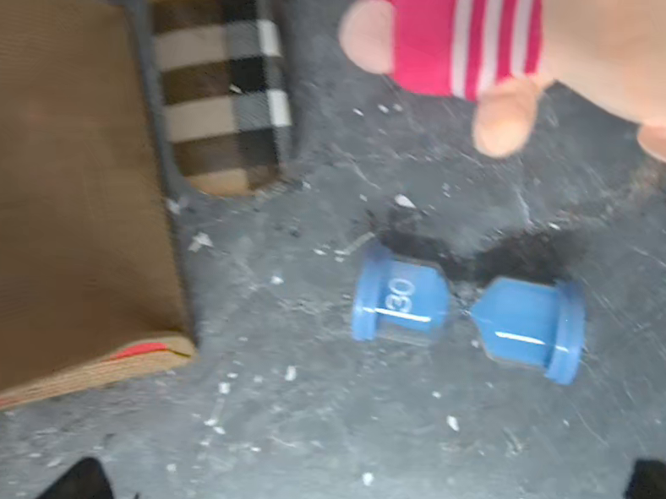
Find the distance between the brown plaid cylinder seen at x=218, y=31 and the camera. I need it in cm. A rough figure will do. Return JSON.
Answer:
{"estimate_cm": 27}
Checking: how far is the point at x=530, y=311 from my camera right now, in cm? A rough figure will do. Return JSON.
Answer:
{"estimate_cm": 25}
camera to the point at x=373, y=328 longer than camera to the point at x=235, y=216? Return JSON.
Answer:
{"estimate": false}
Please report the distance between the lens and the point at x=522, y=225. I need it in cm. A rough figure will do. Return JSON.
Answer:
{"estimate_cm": 28}
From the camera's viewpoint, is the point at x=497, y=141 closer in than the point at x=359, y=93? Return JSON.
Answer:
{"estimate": true}
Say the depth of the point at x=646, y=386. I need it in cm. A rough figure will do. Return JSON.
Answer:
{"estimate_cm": 27}
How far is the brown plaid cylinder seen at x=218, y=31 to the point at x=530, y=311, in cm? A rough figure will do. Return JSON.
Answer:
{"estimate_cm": 19}
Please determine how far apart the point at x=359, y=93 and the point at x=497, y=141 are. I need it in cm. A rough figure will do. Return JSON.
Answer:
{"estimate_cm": 9}
